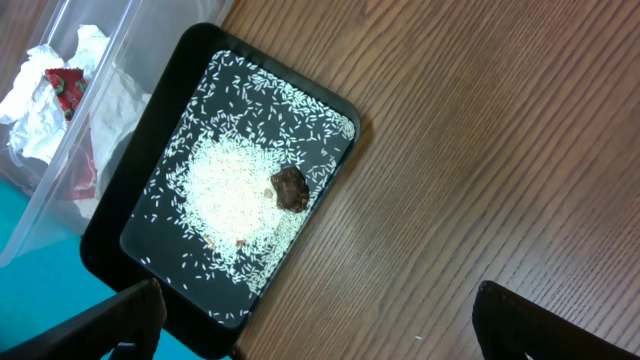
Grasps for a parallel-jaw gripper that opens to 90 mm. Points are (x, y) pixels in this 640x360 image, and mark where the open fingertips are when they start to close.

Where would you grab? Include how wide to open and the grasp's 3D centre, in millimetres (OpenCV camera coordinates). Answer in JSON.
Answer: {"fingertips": [[273, 203], [310, 174]], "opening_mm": 47, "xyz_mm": [-25, 10, 315]}

